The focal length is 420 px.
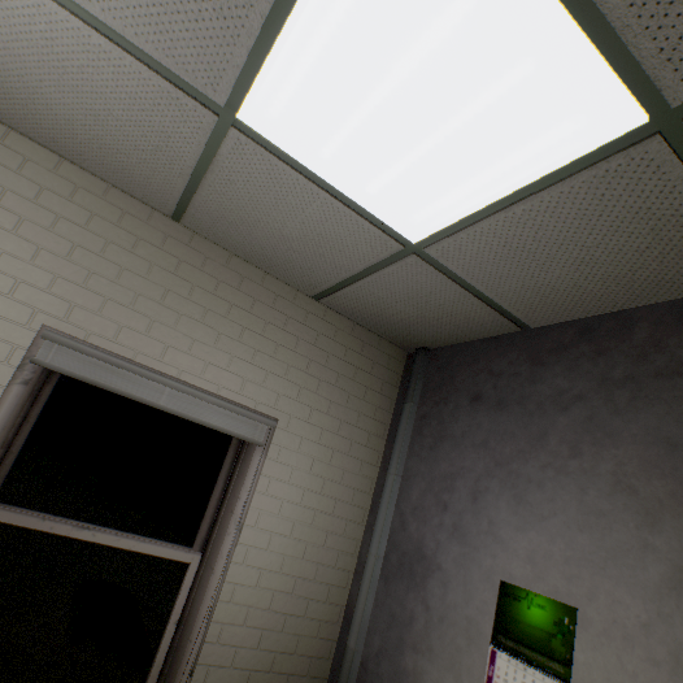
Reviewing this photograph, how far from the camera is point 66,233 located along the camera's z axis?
6.87 ft

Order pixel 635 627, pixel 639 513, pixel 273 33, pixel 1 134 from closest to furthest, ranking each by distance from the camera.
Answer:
1. pixel 273 33
2. pixel 635 627
3. pixel 639 513
4. pixel 1 134

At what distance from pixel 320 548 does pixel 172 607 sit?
35.4 inches

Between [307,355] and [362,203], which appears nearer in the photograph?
[362,203]

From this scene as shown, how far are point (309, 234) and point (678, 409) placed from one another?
175cm

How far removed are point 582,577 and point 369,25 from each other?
6.83ft

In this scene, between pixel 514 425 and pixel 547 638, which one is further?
pixel 514 425

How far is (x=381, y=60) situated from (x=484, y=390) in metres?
1.82

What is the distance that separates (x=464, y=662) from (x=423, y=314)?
1.78 m

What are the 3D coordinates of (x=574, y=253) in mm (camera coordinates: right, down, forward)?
(960, -362, 1801)

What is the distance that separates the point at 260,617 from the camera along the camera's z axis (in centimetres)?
232

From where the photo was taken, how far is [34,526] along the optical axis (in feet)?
6.23

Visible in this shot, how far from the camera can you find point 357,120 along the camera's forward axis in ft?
4.83

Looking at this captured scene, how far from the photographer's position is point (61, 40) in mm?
1473

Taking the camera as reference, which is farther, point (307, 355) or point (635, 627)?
point (307, 355)

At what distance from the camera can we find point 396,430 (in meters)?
2.89

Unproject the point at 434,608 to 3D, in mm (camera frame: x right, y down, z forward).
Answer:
(467, 1367, 2134)

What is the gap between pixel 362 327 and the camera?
307 centimetres

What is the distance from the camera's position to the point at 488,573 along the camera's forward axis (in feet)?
6.55

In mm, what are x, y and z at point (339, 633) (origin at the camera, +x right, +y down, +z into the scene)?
(-20, 1823, 2565)

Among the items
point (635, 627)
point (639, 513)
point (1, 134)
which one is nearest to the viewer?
point (635, 627)

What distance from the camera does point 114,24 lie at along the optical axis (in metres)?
1.36

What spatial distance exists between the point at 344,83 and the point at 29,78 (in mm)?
1379
